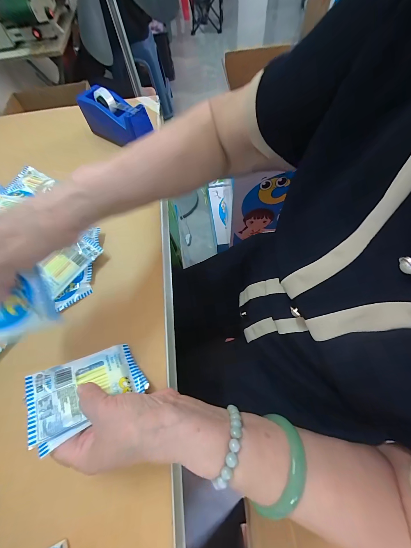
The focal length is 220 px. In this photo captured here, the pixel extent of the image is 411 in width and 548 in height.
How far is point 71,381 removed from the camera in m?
0.233

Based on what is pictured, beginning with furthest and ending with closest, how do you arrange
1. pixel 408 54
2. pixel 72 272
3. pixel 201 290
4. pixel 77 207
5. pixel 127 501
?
pixel 201 290 → pixel 72 272 → pixel 127 501 → pixel 77 207 → pixel 408 54

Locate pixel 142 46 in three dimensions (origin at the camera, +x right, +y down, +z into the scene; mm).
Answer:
(-333, -1203, 1173)

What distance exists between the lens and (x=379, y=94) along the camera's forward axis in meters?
0.160

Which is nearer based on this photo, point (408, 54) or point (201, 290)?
point (408, 54)

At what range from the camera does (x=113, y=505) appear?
22.6cm

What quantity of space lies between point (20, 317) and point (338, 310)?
0.301 m

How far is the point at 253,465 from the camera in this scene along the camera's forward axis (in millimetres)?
182

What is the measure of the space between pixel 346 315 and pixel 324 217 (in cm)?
9.8

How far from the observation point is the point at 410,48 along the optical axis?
14.2 cm

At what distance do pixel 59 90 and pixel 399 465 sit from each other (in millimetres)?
1749

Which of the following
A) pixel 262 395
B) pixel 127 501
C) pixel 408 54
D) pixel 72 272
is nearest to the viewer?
pixel 408 54

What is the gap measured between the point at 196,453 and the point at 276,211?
584mm

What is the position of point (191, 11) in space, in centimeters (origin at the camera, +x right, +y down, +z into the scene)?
(-11.8, -228.1, 193.0)

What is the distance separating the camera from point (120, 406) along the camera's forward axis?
18.9 centimetres

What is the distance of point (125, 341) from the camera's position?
1.040ft

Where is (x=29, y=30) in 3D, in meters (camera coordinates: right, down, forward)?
(-0.793, -1.096, 0.999)

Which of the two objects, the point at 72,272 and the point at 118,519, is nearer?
the point at 118,519

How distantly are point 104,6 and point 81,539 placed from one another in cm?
104.2

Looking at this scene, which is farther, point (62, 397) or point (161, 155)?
point (161, 155)

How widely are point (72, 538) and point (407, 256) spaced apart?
38.1cm

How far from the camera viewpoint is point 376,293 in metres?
0.186

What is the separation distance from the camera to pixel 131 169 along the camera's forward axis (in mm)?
243
